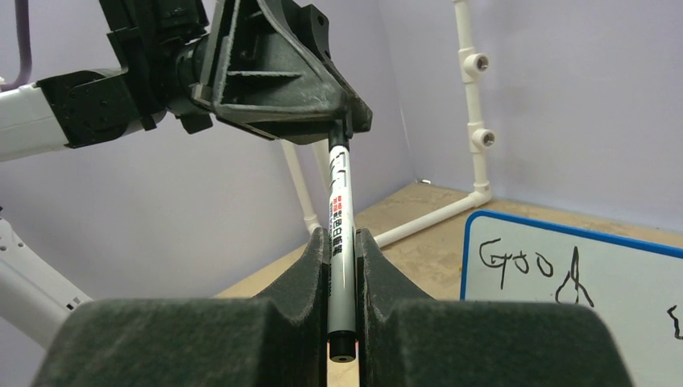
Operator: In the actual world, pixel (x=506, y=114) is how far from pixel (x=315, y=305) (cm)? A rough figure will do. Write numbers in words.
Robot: Seventy-seven centimetres.
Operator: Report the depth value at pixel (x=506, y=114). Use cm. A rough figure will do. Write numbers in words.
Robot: Seventy-four centimetres.
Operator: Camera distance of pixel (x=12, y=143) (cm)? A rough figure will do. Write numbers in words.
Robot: Thirty centimetres.
